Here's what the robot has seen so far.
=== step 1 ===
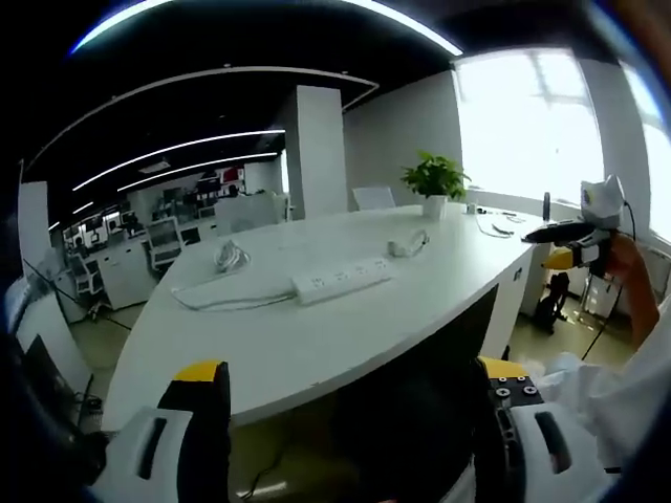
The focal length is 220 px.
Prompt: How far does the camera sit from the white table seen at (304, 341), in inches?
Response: It's roughly 11.4 inches from the lens.

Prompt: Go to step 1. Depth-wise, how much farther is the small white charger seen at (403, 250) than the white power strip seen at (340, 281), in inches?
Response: About 6.4 inches.

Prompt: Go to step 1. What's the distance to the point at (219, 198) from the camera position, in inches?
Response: The depth is 147.0 inches.

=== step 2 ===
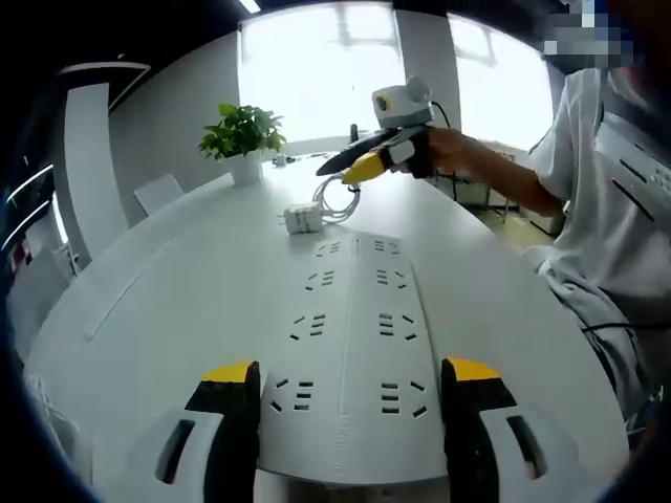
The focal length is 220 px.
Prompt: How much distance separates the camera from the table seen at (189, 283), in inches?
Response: Around 9.0 inches.

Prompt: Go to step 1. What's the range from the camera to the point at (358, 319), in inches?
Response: Its depth is about 13.1 inches.

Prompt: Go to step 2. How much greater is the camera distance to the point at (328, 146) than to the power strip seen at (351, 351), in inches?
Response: Close to 75.5 inches.

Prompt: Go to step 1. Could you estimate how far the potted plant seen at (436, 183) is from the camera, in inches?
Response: Close to 38.9 inches.

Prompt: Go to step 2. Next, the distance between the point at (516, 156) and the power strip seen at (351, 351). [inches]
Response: Straight line: 114.1 inches.

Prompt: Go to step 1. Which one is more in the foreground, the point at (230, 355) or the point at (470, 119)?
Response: Should be the point at (230, 355).

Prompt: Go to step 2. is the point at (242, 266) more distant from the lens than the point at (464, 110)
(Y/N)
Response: N.

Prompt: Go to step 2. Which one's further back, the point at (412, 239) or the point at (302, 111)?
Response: Farther: the point at (302, 111)

